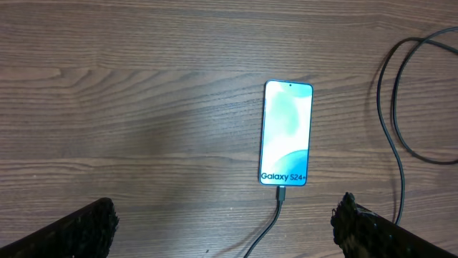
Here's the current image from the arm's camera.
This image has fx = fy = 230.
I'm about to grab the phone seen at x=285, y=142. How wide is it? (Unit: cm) roughly 7.4 cm
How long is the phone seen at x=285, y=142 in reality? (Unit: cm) 15.6 cm.
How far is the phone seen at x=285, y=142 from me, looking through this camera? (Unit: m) The camera is 0.352 m from the phone seen at x=285, y=142.
